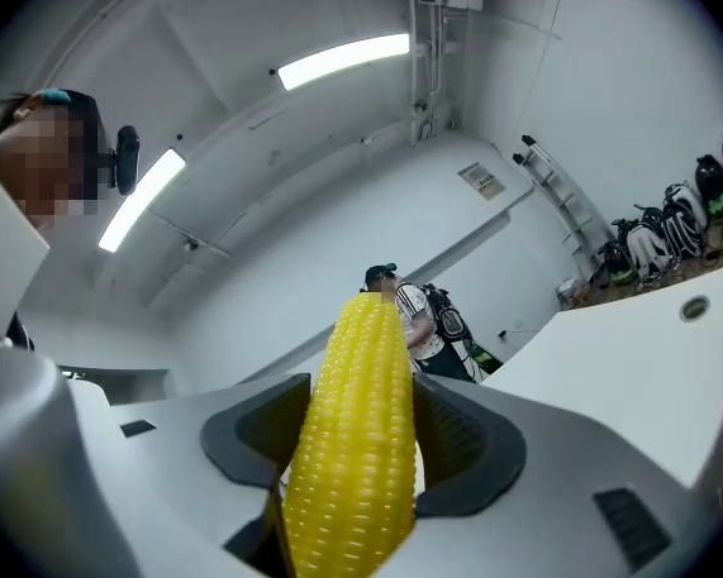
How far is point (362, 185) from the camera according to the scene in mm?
2272

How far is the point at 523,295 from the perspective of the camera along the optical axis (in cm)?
176.8

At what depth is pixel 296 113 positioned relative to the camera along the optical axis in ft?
4.968

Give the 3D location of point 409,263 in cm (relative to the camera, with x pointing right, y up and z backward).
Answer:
(51.0, 26.6, -197.7)

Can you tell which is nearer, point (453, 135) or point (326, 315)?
point (326, 315)

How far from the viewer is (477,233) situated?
1979 millimetres

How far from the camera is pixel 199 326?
2226 mm

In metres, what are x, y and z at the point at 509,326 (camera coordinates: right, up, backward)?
(1.579, -0.423, -1.741)

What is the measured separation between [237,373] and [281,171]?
2.529m

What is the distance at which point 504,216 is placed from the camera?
1.966m

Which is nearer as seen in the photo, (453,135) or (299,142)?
(299,142)

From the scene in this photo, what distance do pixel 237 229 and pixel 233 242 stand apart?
223mm

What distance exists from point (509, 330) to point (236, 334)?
315.7 cm

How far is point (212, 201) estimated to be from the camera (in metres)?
1.767

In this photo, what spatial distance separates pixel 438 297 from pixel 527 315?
4.779ft

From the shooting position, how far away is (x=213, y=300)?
2.273 m

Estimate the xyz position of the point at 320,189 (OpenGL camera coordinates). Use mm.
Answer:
(-548, 1346, -2356)

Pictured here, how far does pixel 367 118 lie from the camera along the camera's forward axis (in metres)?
1.952

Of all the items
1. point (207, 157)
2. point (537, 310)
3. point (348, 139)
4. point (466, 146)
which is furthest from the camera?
point (466, 146)

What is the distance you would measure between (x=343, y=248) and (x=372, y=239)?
0.345 meters

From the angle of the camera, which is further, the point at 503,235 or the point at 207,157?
the point at 503,235

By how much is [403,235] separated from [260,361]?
7.128 feet

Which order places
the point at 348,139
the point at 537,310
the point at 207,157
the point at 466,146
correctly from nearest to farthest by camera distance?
the point at 207,157 < the point at 537,310 < the point at 348,139 < the point at 466,146
